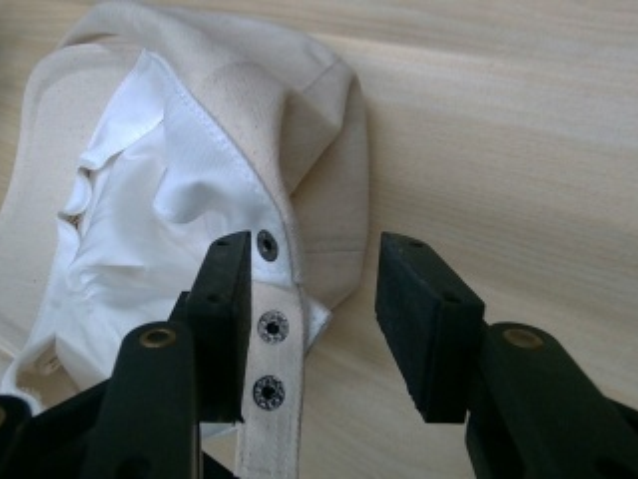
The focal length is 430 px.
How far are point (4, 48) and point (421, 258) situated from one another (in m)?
0.392

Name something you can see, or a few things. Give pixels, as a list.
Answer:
- cap (158, 200)

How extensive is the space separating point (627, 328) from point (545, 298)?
0.083ft

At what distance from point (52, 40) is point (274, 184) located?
295 mm

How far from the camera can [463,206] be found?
18.1 centimetres

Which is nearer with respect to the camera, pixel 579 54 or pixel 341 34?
pixel 579 54

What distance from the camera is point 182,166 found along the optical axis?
12.4 cm

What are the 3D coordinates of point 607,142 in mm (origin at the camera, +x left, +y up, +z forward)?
(-103, 35, 165)

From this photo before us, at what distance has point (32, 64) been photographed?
309 millimetres

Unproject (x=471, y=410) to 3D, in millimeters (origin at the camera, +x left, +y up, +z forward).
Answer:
(-26, -29, 77)

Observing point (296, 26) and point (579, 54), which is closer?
point (579, 54)

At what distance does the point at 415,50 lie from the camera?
0.641 feet

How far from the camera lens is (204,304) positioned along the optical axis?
0.071m

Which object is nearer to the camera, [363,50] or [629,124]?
[629,124]

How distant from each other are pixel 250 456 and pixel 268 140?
0.092 m

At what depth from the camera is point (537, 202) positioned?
17.1 cm

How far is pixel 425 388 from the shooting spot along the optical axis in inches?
3.11

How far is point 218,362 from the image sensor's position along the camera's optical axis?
73 mm
